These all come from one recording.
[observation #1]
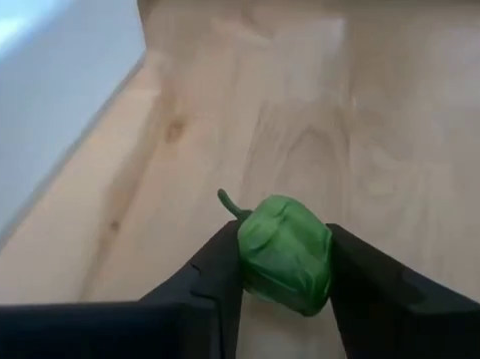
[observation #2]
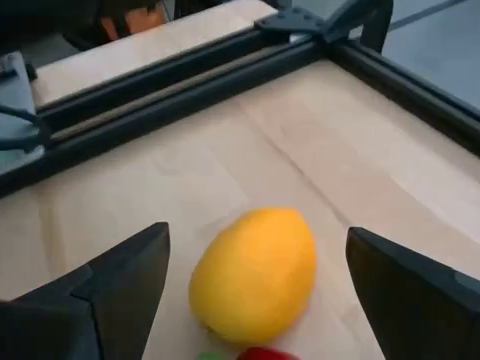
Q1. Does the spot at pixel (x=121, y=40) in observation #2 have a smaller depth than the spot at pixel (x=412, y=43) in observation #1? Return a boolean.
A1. false

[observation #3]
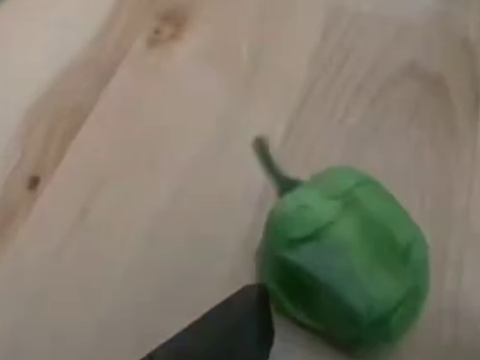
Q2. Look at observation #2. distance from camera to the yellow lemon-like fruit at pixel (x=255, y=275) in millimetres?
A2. 143 mm

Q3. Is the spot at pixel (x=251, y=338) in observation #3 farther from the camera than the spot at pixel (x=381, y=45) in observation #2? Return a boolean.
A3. false

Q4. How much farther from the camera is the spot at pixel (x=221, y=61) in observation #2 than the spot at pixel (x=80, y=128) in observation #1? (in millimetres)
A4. 176 mm

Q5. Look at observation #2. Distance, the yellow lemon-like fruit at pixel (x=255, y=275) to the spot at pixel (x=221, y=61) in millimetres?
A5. 260 mm

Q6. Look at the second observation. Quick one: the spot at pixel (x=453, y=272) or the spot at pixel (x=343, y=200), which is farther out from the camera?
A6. the spot at pixel (x=343, y=200)

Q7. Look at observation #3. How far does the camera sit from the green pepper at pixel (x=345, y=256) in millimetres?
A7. 103 mm

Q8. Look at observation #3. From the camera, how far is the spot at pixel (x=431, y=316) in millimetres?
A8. 109 mm

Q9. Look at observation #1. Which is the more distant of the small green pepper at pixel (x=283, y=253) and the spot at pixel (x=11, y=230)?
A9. the spot at pixel (x=11, y=230)

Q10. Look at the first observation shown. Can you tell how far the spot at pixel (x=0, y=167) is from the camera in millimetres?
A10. 127 mm

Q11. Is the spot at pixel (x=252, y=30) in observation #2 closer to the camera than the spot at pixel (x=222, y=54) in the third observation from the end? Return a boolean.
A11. false

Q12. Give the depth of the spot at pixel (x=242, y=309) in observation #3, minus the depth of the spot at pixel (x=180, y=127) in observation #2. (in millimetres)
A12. -199 mm

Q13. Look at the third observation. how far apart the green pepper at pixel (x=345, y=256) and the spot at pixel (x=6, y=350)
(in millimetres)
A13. 66 mm

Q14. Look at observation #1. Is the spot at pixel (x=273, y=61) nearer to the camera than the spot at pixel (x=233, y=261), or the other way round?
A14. the spot at pixel (x=233, y=261)

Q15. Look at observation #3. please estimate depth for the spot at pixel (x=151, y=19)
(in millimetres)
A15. 163 mm

